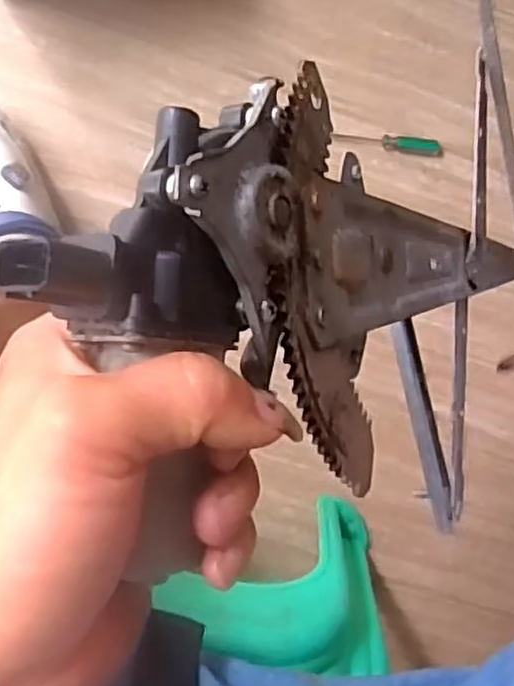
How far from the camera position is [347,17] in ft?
2.055

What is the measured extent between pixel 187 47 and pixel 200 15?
31 mm

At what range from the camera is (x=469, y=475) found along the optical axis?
737 mm

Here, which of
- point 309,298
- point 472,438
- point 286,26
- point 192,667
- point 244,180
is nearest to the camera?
point 244,180

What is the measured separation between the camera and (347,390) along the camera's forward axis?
0.295 m

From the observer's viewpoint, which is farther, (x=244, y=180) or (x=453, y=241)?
(x=453, y=241)

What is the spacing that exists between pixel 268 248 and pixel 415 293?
15.8 cm

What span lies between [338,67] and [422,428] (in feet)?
1.246

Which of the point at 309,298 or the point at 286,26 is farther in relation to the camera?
the point at 286,26

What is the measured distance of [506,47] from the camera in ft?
2.107

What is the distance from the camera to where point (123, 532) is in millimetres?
182

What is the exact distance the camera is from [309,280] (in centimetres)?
25.8

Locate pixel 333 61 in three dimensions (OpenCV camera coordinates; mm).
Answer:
(72, -265, 639)

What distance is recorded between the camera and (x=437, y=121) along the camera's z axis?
0.655 metres

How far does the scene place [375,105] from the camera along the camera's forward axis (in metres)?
0.655

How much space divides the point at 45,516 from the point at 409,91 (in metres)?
0.588

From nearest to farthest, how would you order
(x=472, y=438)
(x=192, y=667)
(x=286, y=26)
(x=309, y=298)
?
(x=309, y=298), (x=192, y=667), (x=286, y=26), (x=472, y=438)

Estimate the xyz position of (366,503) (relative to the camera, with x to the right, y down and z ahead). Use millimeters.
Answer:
(113, 161, 744)

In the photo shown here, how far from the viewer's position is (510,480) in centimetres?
73.6

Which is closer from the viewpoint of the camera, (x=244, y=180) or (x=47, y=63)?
(x=244, y=180)

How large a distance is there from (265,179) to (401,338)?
0.681ft

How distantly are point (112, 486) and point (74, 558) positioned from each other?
18 mm

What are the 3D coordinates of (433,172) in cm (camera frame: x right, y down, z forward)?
(16.9, -16.4, 66.0)
